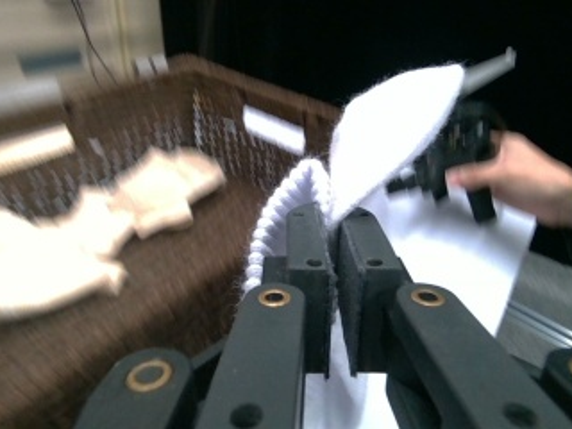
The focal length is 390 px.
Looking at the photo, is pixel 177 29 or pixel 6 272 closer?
pixel 6 272

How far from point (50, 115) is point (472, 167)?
39.8 centimetres

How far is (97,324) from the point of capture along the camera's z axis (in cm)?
28.0

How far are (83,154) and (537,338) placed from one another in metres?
1.26

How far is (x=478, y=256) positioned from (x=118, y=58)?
5.293 feet

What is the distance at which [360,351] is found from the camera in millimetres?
80

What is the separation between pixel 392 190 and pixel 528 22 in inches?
32.09

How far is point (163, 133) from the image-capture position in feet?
1.45

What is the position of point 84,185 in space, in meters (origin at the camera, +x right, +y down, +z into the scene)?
(-0.203, -0.030, 0.391)

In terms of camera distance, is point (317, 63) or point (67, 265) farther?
point (317, 63)

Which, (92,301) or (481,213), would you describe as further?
(481,213)

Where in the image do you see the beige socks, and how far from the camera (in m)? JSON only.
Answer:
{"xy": [42, 249], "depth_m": 0.299}

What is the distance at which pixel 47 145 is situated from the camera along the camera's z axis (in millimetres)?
347

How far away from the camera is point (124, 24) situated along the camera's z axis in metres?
1.52

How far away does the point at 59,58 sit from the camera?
1398 millimetres

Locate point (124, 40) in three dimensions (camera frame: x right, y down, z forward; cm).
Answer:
(-65.1, -70.2, 155.5)

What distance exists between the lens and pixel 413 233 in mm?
422

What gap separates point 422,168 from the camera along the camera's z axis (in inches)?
15.44

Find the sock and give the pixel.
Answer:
(390, 134)
